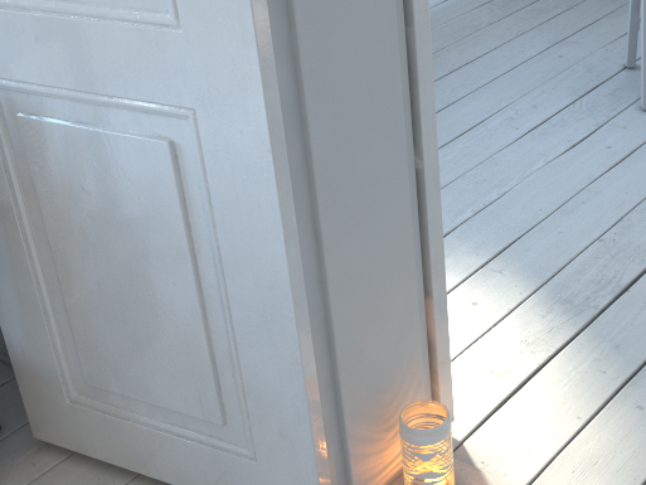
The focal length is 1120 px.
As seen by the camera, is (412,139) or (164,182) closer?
(164,182)

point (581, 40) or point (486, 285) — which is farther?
point (581, 40)

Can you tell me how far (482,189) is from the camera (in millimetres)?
2999

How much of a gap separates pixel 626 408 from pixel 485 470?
12.7 inches

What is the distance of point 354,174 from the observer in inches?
66.4

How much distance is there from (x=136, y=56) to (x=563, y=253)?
1378mm

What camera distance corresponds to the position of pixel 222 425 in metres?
1.88

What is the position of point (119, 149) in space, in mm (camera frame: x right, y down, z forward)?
(-299, -138, 1697)

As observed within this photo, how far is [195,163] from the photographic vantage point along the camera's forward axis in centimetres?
164

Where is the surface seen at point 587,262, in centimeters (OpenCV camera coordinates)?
(63, 5, 260)

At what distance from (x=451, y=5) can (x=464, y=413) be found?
2668 mm

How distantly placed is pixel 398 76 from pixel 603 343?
894 millimetres

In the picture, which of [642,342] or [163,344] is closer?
[163,344]

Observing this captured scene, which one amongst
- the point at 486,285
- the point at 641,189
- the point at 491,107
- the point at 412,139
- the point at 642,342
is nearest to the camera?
the point at 412,139

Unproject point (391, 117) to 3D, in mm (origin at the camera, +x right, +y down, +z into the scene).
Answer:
(105, -192, 1720)

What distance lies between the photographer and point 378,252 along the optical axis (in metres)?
1.78

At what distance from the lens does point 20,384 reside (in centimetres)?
214

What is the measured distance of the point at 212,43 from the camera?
1503mm

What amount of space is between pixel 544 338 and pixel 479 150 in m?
1.00

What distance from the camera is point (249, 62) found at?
1.48 m

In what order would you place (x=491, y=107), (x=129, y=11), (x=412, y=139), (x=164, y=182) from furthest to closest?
(x=491, y=107) > (x=412, y=139) > (x=164, y=182) > (x=129, y=11)

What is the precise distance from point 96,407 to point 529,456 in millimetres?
788

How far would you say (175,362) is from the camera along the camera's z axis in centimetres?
186
